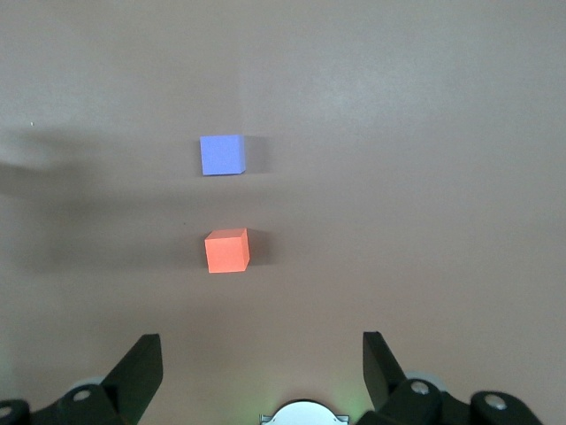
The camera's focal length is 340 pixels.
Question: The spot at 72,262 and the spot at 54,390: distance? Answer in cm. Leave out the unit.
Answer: 30.5

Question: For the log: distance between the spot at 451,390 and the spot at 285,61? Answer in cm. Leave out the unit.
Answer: 70.2

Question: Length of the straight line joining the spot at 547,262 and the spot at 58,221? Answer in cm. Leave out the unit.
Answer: 90.3

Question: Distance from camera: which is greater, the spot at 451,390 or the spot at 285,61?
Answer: spot at 451,390

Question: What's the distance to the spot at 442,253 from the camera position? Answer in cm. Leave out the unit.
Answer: 61.9

